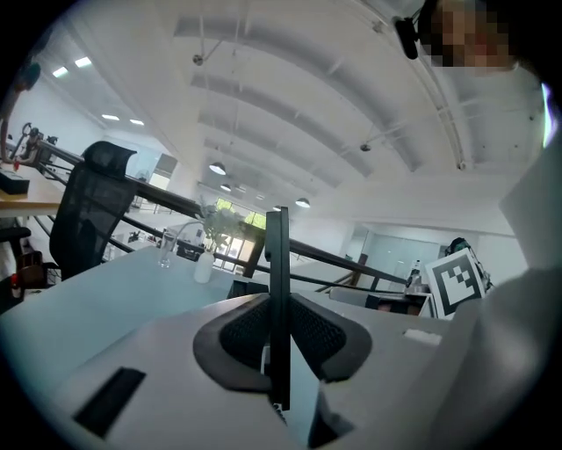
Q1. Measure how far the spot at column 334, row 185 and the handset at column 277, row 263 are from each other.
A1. Straight line: 17.3 ft.

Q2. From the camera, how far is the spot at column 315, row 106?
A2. Close to 7.3 ft.

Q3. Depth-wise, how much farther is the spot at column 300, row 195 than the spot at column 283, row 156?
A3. Roughly 6.7 ft.

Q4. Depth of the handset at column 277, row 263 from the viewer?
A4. I'd estimate 0.4 ft.

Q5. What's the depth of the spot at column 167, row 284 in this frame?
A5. 1.1 ft from the camera.

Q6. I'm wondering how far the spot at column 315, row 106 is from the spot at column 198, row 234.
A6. It comes to 24.4 ft.

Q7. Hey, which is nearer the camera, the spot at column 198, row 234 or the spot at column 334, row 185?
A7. The spot at column 334, row 185 is closest.

